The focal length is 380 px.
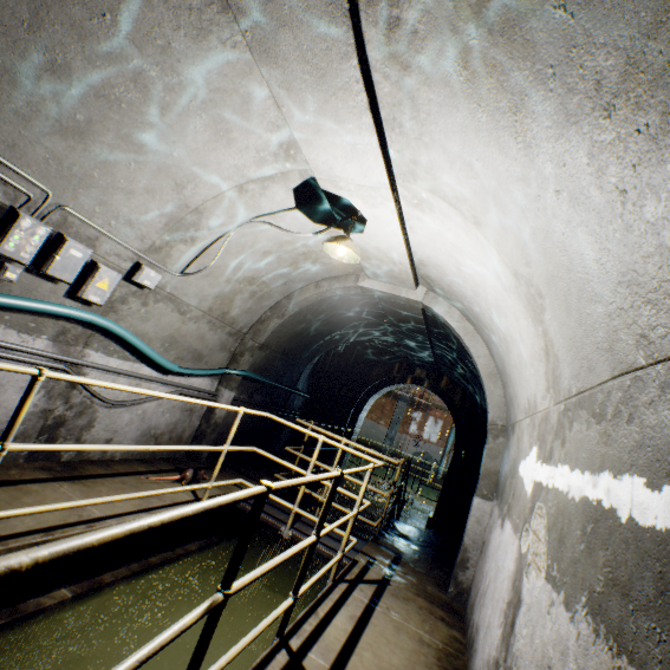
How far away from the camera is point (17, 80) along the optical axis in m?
2.69

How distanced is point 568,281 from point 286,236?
3810mm

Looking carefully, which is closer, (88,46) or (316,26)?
(316,26)

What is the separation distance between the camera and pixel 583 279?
185 centimetres

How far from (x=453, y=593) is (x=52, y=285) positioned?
5.63 meters

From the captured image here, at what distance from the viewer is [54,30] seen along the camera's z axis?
2.55 metres

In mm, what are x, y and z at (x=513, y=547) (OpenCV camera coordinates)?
(1382, 1649, 2872)

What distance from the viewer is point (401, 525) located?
7197 mm

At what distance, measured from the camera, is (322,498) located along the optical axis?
590 centimetres

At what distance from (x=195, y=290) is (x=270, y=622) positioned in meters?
3.96

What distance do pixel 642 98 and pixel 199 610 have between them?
2456 mm

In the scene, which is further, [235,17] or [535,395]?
[535,395]

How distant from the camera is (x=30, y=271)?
348 centimetres

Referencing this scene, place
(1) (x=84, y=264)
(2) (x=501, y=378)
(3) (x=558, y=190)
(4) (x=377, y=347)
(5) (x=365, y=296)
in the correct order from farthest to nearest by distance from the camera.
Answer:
(4) (x=377, y=347) → (5) (x=365, y=296) → (2) (x=501, y=378) → (1) (x=84, y=264) → (3) (x=558, y=190)

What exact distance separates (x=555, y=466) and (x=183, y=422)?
5.30 m

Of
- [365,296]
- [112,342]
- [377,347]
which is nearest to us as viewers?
[112,342]

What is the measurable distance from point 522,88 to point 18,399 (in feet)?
15.7

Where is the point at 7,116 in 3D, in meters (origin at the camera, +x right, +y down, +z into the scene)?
(-2.36, -1.58, 2.80)

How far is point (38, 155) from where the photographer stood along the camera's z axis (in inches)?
122

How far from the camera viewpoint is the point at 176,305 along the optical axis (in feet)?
16.6

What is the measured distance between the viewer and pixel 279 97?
2974 millimetres

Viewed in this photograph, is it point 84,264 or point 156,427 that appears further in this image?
point 156,427

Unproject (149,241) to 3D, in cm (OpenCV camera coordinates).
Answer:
(-205, -103, 424)
